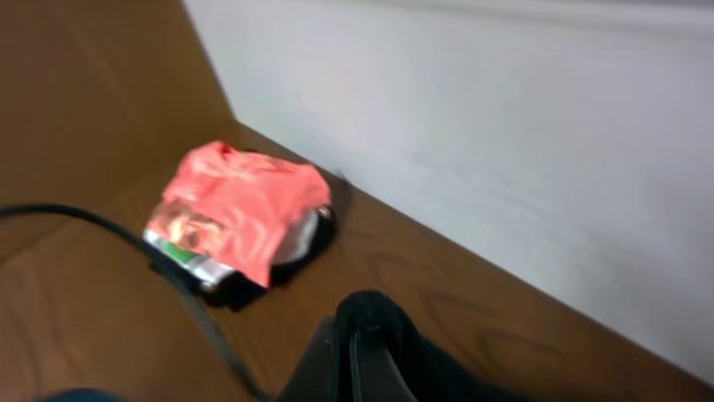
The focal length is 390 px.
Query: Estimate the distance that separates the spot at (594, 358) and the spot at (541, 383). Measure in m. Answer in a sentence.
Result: Measured in 3D, the distance from the spot at (594, 358) to the spot at (541, 383) is 0.072 m.
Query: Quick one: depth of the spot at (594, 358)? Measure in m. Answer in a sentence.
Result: In camera coordinates, the spot at (594, 358) has a depth of 0.461 m.
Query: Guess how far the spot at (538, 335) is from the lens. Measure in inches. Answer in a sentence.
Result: Looking through the camera, the spot at (538, 335) is about 19.4 in away.
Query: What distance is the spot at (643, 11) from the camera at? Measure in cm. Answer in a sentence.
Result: The camera sees the spot at (643, 11) at a depth of 27.9 cm.
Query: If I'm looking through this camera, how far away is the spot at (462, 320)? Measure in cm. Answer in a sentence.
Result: The spot at (462, 320) lies at roughly 52.5 cm from the camera.
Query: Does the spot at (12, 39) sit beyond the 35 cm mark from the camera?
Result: Yes.
